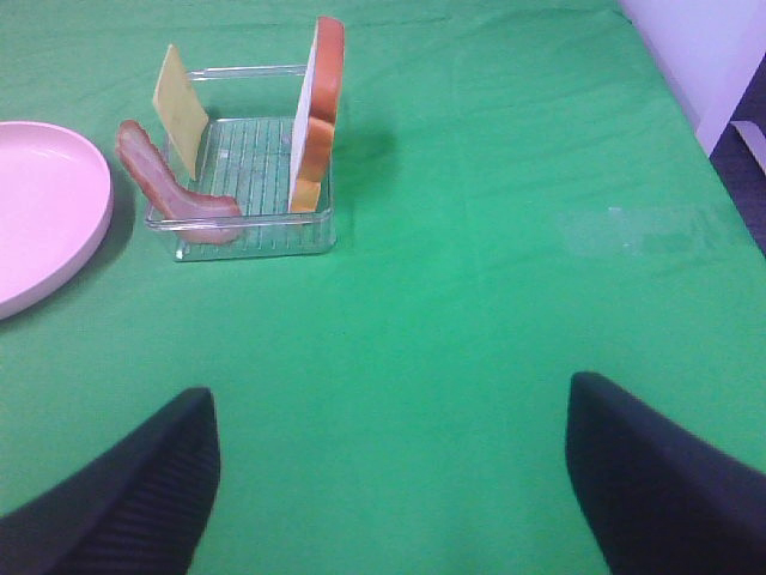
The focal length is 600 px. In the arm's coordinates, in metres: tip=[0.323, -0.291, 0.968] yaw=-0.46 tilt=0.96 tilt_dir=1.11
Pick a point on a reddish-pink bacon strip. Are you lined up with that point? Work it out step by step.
Reddish-pink bacon strip: pixel (171, 198)
Going straight down, the gripper lands: below the image
Offset right in the image ~ -0.148 m
Offset up in the image ~ 0.248 m
Image right, in the arm's axes = (cos(yaw), sin(yaw)) = (cos(-0.46), sin(-0.46)) = (0.896, -0.444)
Image up, in the arm's axes = (-sin(yaw), cos(yaw)) = (0.444, 0.896)
Move = offset right * image right + offset up * image up = -0.148 * (0.896, -0.444) + 0.248 * (0.444, 0.896) = (-0.022, 0.288) m
Goal = tip + move = (0.323, -0.291) + (-0.022, 0.288) = (0.301, -0.003) m
Distance to move = sqrt((-0.022)**2 + 0.288**2) = 0.289 m
Lined up (within 0.02 m)? 0.289 >= 0.02, so no
